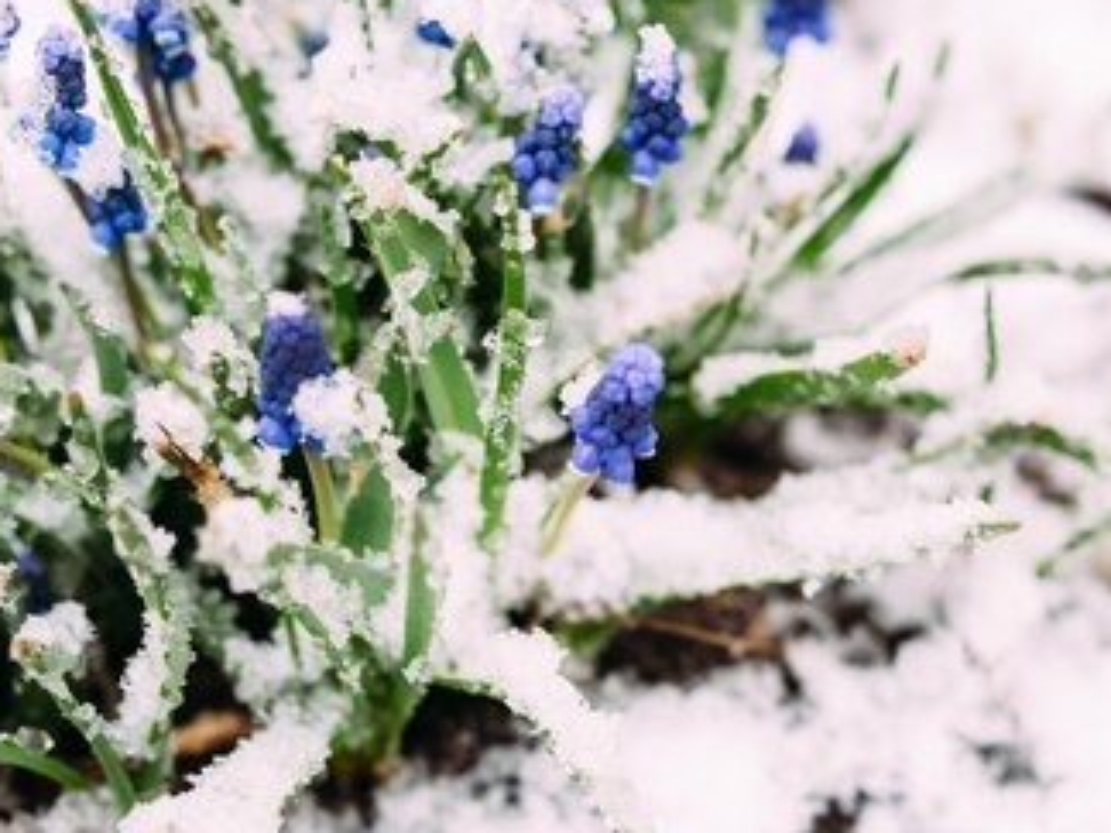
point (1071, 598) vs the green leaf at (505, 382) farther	Point (1071, 598).
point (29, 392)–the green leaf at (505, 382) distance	116 mm.
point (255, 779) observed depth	613 mm.
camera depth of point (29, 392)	642 mm.
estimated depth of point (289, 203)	681 mm.
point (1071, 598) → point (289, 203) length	234 mm.
